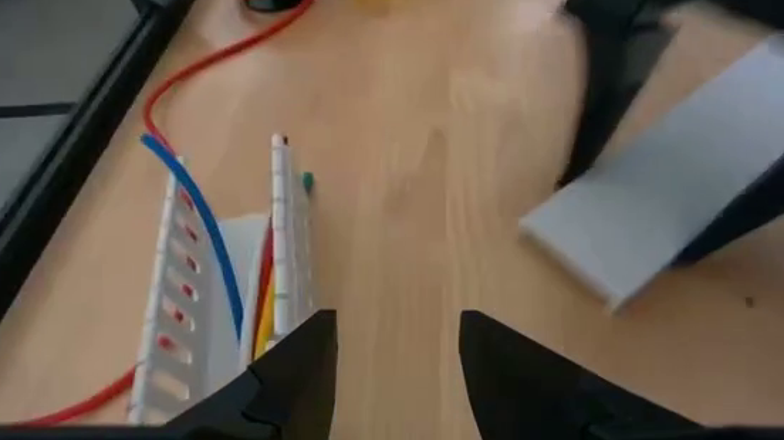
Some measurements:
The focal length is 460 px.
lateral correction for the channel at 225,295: Left
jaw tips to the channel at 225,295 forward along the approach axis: 9.7cm
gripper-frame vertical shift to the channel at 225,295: Down by 3.8cm
